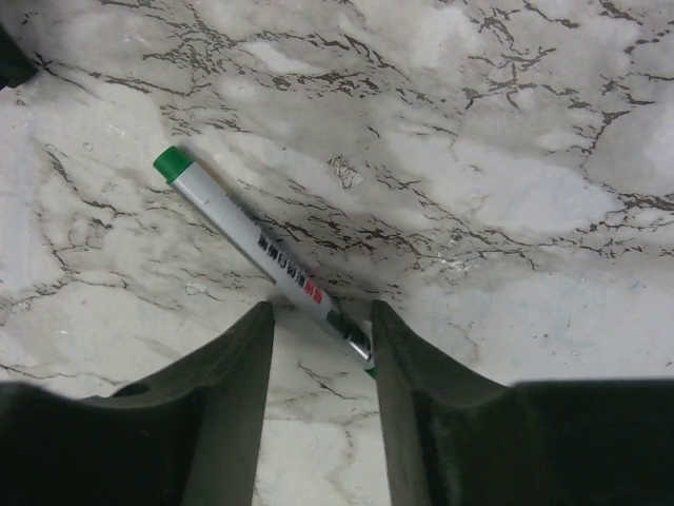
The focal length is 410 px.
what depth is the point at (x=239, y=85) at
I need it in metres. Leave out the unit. 0.119
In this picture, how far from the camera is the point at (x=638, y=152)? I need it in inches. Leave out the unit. 4.9
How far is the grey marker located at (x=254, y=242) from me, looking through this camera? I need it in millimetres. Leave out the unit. 132
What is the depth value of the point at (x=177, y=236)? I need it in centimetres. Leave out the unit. 14.0
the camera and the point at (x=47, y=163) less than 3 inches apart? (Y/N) N
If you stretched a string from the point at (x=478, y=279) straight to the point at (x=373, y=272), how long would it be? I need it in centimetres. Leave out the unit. 3.7
